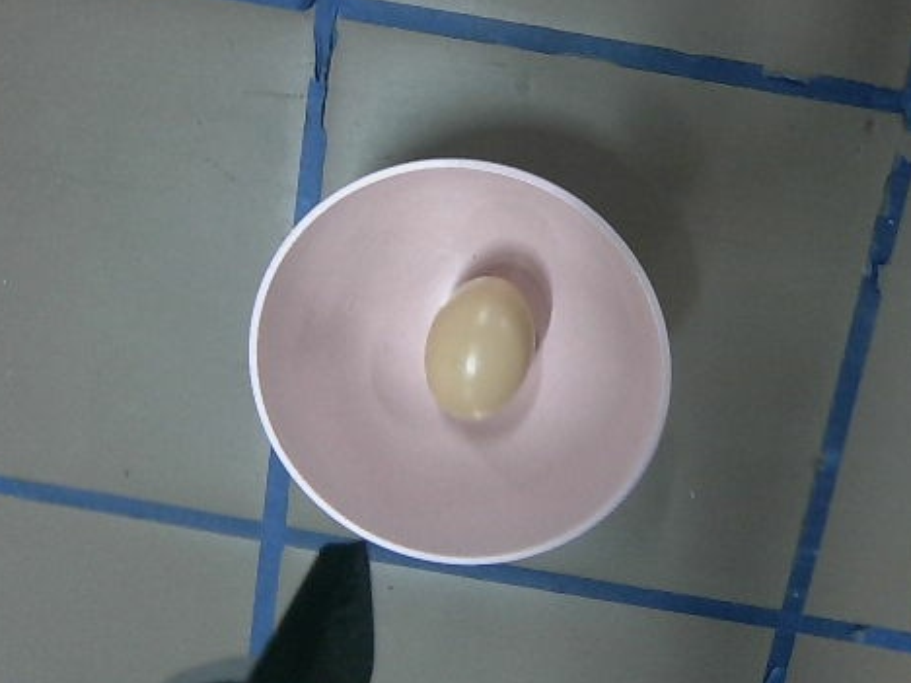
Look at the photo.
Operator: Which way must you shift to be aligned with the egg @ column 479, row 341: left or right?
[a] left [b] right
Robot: a
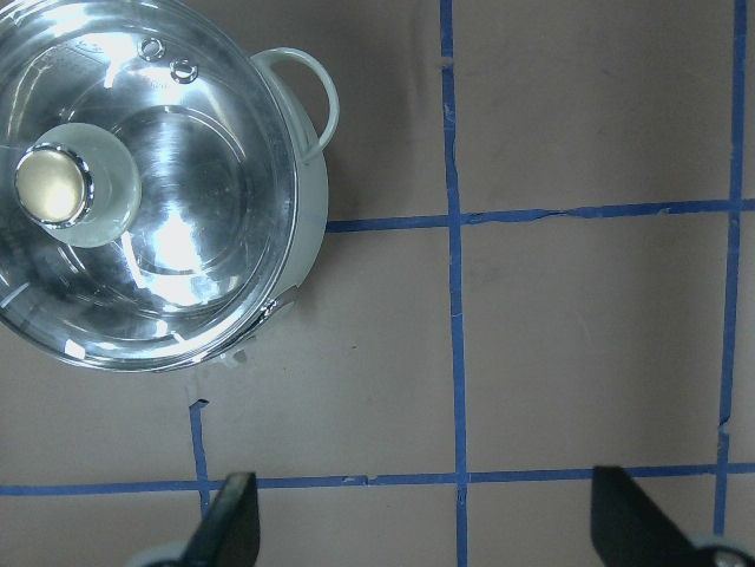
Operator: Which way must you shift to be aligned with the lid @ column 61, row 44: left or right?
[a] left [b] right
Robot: a
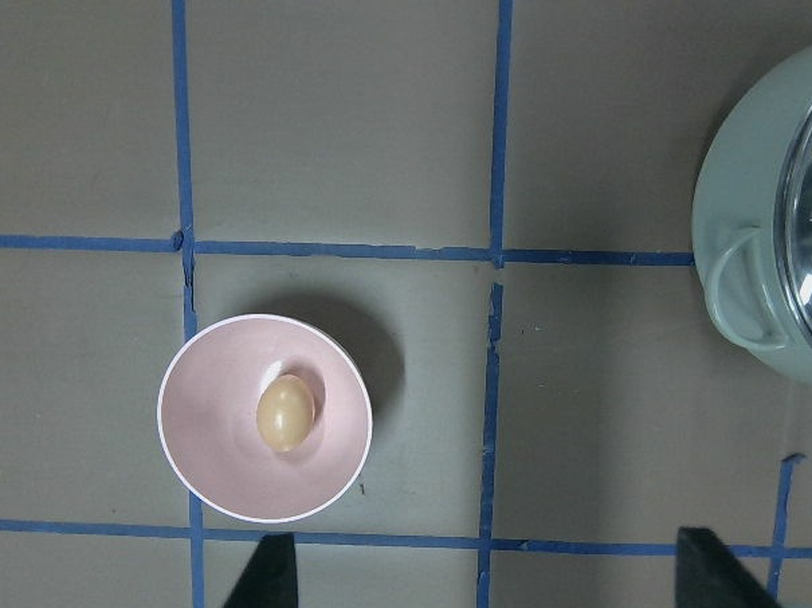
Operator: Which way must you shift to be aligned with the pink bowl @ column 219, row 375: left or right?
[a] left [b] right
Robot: a
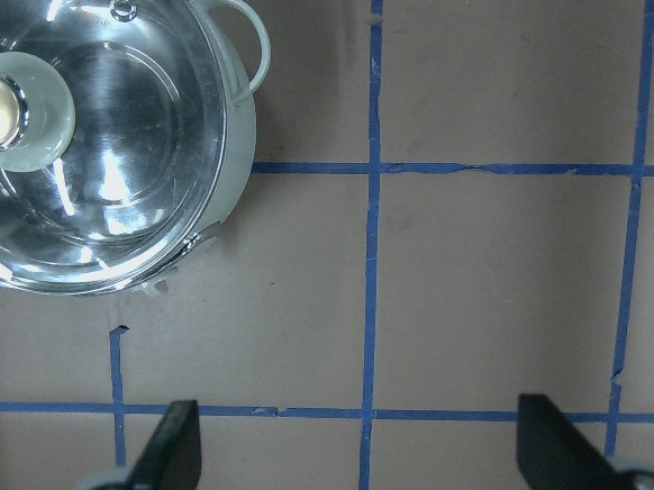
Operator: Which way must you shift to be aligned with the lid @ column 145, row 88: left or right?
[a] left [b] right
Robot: a
